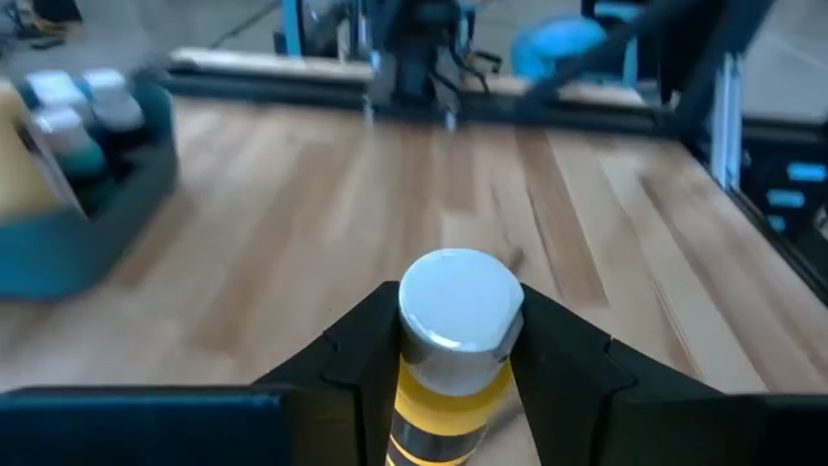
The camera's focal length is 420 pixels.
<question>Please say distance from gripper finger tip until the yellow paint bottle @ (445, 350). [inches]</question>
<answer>1.2 in</answer>
